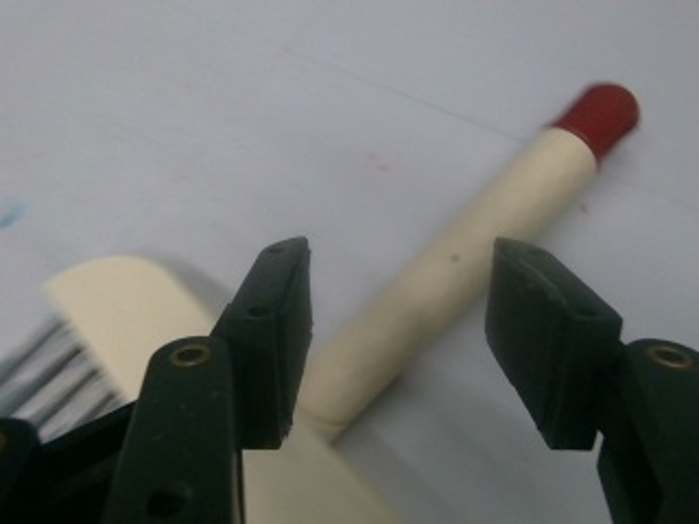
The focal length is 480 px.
The z-distance from the camera to the red-tipped brush near (468, 263) is 5.8in.
The Euclidean distance from the red-tipped brush near (468, 263) to the spot at pixel (12, 256) measures 6.4in.
The Euclidean distance from the spot at pixel (55, 191) to the spot at pixel (68, 418) measures 3.5in.
From the spot at pixel (228, 147) to the spot at pixel (383, 304) it is 3.6in.
From the camera's viewpoint, the farther of the spot at pixel (228, 147) and the spot at pixel (400, 461) is the spot at pixel (228, 147).
Along the optical axis, the spot at pixel (12, 256) is offset behind the spot at pixel (68, 418) by 1.1in.
Along the camera's viewing axis, the spot at pixel (335, 280) is 6.2in out.
